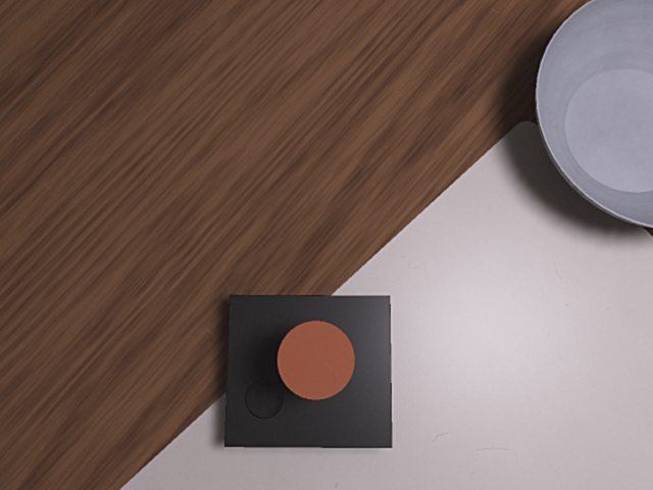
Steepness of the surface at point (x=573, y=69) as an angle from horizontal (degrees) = 43
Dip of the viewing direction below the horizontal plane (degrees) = 80
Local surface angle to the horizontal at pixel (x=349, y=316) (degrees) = 0
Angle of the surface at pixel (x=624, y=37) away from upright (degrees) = 44
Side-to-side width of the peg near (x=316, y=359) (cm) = 4.6
